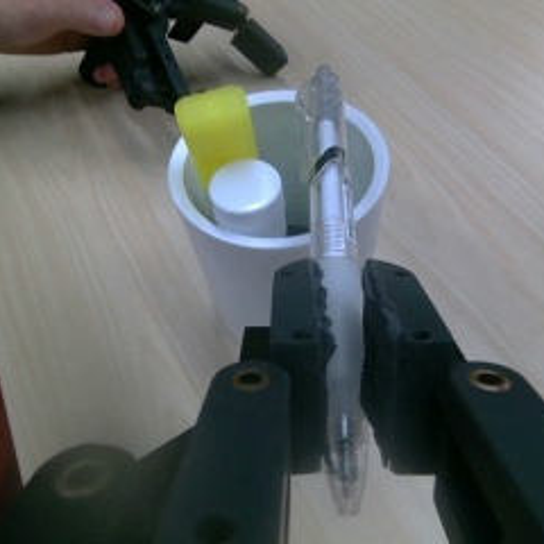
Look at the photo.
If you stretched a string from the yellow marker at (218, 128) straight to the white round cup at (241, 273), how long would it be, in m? Approximately 0.054 meters
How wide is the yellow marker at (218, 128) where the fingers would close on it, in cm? Approximately 2.3 centimeters
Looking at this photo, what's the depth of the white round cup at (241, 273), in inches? Approximately 7.3 inches
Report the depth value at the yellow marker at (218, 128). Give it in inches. Approximately 6.4 inches
